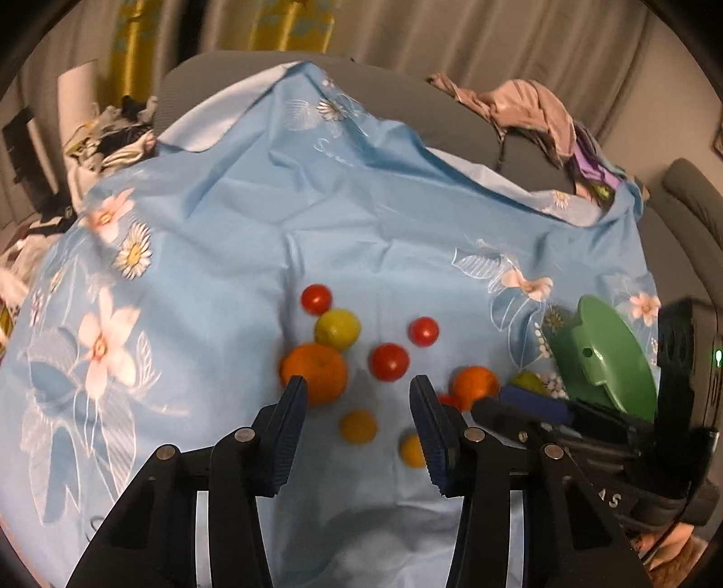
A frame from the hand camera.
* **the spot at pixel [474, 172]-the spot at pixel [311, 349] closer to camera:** spot at pixel [311, 349]
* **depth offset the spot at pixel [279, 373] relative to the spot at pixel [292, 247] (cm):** -7.6
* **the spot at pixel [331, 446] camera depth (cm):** 17.9
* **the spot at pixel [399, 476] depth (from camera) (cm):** 17.6
